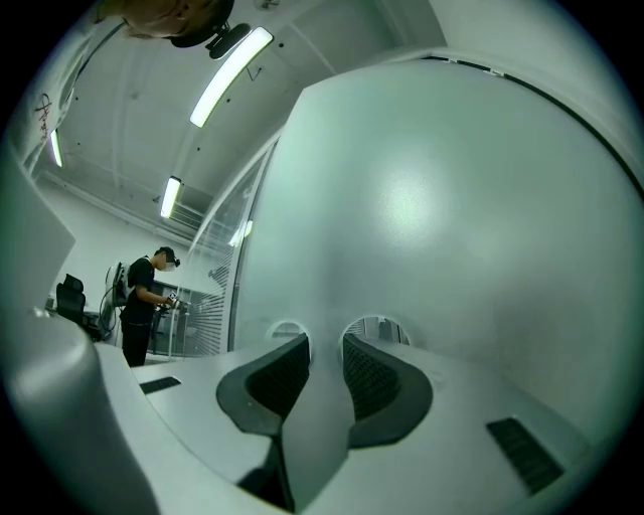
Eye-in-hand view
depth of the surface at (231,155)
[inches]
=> 89.3
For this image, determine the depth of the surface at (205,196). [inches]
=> 110.1
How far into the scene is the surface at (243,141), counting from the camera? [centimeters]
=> 211.3
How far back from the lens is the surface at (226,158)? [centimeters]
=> 228.7
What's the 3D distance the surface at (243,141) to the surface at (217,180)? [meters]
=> 1.021
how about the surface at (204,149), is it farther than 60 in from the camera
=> Yes
